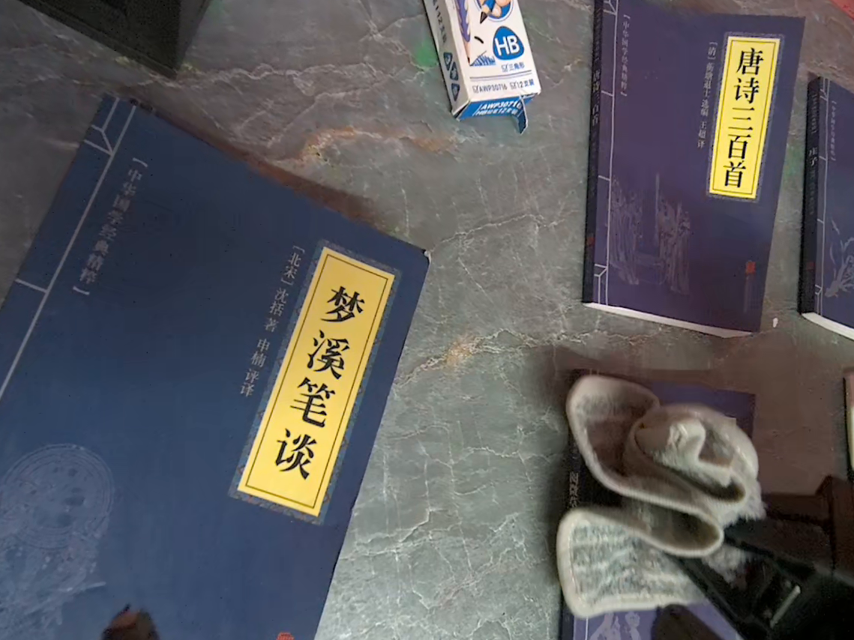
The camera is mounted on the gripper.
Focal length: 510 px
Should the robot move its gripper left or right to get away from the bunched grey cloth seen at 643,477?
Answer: Left
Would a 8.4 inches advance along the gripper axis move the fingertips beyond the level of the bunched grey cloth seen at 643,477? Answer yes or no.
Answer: Yes
